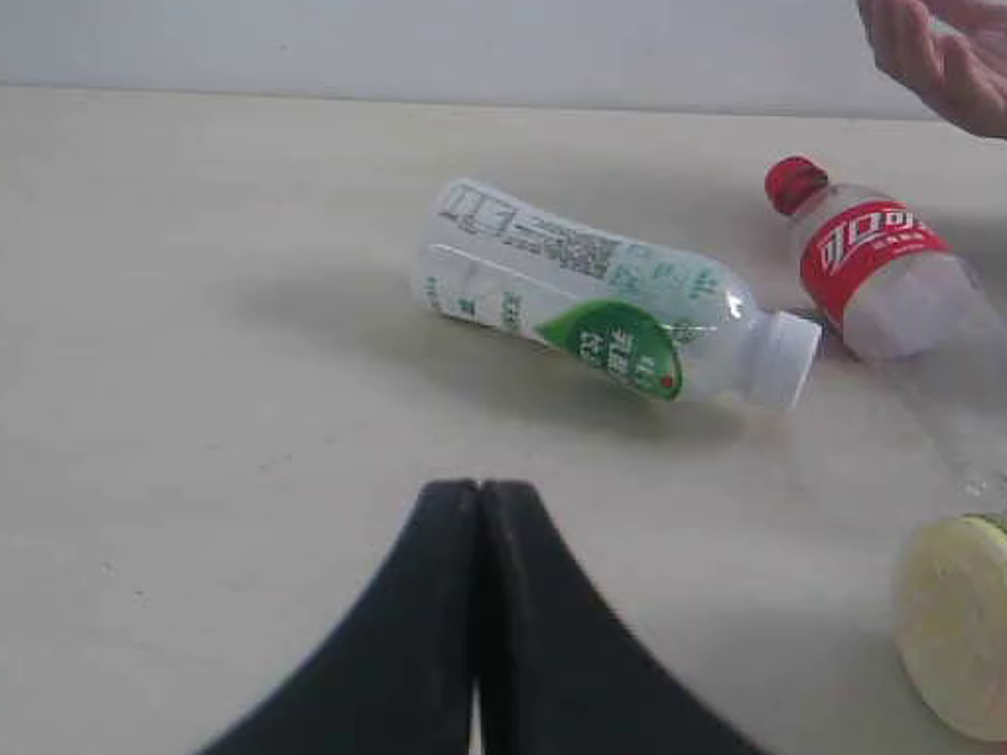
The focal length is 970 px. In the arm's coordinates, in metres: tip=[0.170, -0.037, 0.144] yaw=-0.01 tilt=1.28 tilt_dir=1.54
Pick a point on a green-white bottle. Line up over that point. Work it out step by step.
Green-white bottle: at (609, 316)
Where the gripper would land: below the image
Offset right in the image ~ 0.065 m
Offset up in the image ~ 0.237 m
Image right, in the arm's axes = (cos(yaw), sin(yaw)) = (cos(-0.01), sin(-0.01)) = (1.000, -0.010)
Image up, in the arm's axes = (-sin(yaw), cos(yaw)) = (0.010, 1.000)
Move = offset right * image right + offset up * image up = 0.065 * (1.000, -0.010) + 0.237 * (0.010, 1.000) = (0.067, 0.236) m
Goal = tip + move = (0.170, -0.037) + (0.067, 0.236) = (0.237, 0.199) m
Distance to move = sqrt(0.067**2 + 0.236**2) = 0.245 m
Lined up already (within 0.02 m)? 0.245 >= 0.02, so no
